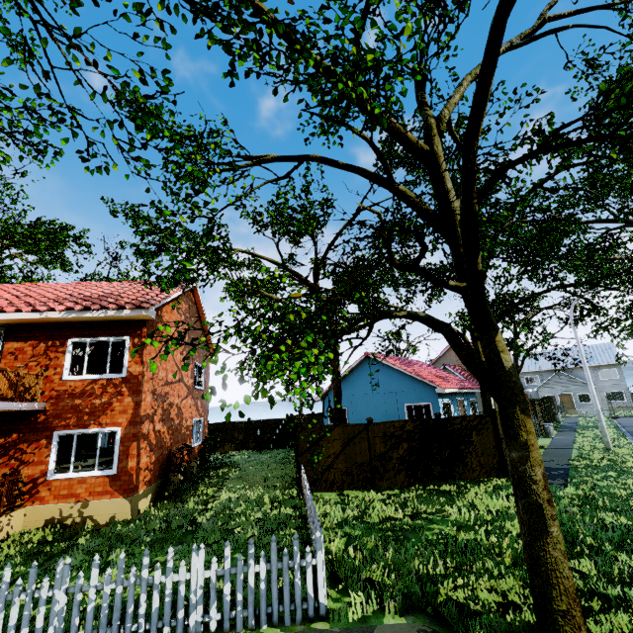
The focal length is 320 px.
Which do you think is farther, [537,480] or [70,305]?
[70,305]

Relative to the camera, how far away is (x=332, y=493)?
11.8m

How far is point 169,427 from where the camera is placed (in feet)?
43.5

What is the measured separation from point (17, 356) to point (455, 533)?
1427cm

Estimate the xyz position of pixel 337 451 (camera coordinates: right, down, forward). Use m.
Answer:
(0.83, 5.28, 12.38)

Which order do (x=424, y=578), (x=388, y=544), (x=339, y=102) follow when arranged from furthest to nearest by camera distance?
(x=388, y=544) > (x=424, y=578) > (x=339, y=102)

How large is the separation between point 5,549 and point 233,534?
565 cm

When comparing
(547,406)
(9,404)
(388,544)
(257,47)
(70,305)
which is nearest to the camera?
(257,47)

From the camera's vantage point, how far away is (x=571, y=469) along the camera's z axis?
13.5 m

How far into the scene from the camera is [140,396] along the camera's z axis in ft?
35.1

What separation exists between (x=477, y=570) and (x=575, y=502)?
5.81 m

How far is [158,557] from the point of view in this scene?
734 cm

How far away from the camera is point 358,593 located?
5.38 m

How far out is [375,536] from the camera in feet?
25.1

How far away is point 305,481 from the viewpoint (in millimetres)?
9898

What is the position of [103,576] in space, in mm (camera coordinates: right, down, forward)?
(-4359, 5310, 6473)

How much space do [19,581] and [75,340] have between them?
788cm

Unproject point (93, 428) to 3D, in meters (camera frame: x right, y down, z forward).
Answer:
(-7.20, 3.62, 10.21)

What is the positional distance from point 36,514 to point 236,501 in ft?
19.2

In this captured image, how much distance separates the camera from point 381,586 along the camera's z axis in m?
5.62

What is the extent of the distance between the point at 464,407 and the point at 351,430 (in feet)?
55.4

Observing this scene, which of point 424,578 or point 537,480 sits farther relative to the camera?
point 424,578

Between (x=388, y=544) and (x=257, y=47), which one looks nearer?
(x=257, y=47)
